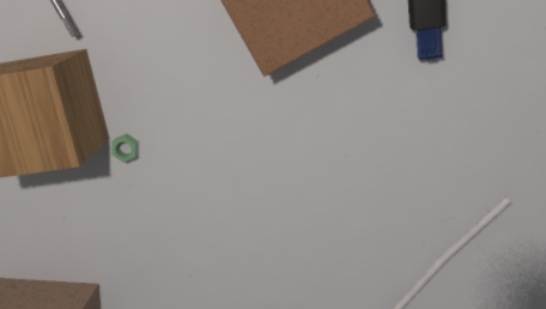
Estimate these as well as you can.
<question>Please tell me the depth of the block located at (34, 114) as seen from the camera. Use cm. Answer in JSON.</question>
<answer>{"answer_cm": 34.2}</answer>
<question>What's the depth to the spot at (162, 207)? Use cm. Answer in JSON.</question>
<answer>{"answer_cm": 40.5}</answer>
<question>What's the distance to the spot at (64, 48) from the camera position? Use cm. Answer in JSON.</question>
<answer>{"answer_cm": 38.2}</answer>
